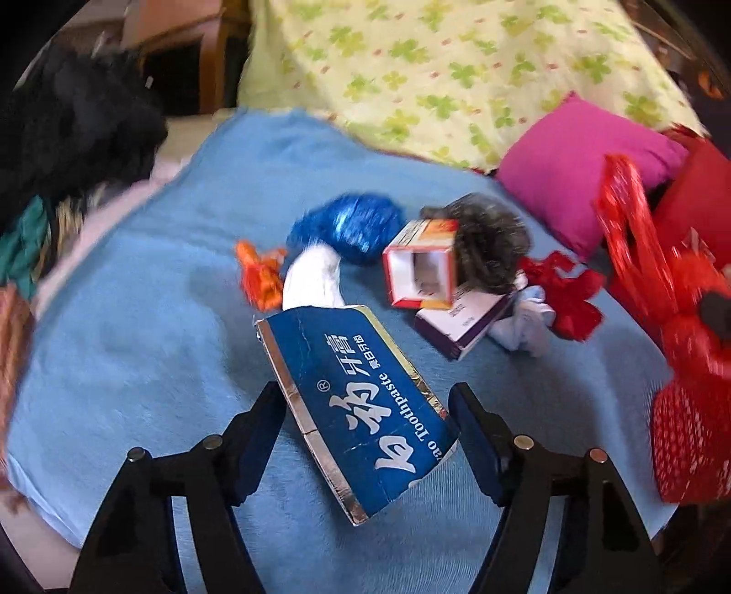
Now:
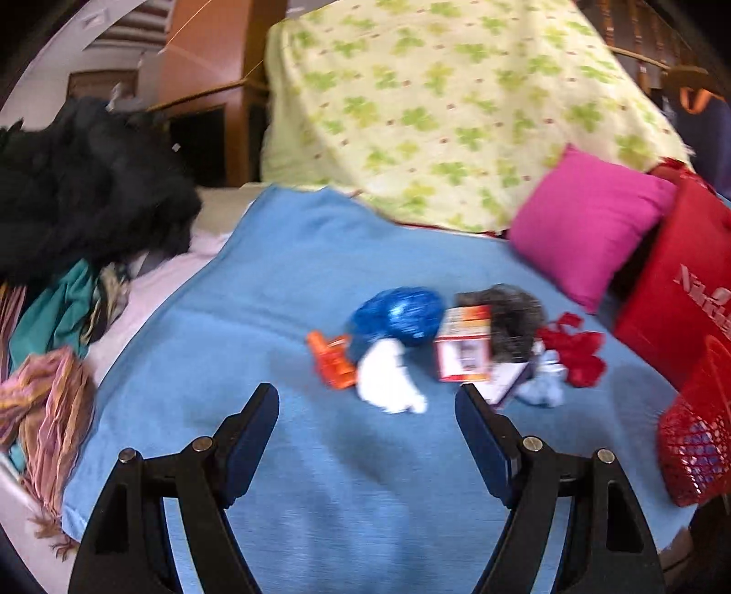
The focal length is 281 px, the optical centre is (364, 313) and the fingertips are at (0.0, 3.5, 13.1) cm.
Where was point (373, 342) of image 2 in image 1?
[304, 250]
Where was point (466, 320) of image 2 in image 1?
[427, 233]
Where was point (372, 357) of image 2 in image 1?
[298, 266]
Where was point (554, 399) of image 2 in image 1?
[537, 347]
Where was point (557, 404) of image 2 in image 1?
[540, 354]
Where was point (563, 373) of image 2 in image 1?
[549, 317]
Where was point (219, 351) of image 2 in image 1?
[149, 271]
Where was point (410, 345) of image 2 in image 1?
[359, 263]
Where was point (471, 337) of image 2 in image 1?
[429, 249]
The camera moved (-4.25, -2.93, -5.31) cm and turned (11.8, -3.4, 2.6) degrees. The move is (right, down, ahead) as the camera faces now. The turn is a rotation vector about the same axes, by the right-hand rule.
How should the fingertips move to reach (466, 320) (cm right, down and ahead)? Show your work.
Match in image 1: (427, 233)
Lens distortion: too large to triangulate
Estimated depth: about 27.4 cm
Right of the camera: about 10.4 cm
Down from the camera: about 0.7 cm
Offset = (right, down, depth) - fingertips = (10.4, 0.7, 27.4) - (0.0, 3.5, 13.1) = (10.4, -2.8, 14.3) cm
If I closed now, would that point be between the fingertips? no
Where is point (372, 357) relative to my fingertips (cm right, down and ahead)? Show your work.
Match in image 1: (298, 266)
Lens distortion: small
Without the rotation = (298, 266) rotated by (-11.8, 3.4, -2.6) degrees = (315, 327)
Parallax in x = 315 - 372 = -57 px
Pixels from centre = 315 - 364 = -49 px
Depth = (focal length * move right - pixels from centre * move ahead) / parallax = (281 * (-4.25) - (-49) * (-5.31)) / (-57) = (-1194.25 - 260.19) / (-57) = -1454.44 / (-57) = 25.5 cm
Right of the camera = (x - centre x) * depth / focal length = (372 - 364) * 25.5 / 281 = 0.7 cm
Down from the camera = (y - centre y) * depth / focal length = (357 - 313) * 25.5 / 281 = 4.0 cm
Offset = (right, down, depth) - fingertips = (0.7, 4.0, 25.5) - (0.0, 3.5, 13.1) = (0.7, 0.5, 12.4) cm
If I closed now, would that point be between the fingertips? no
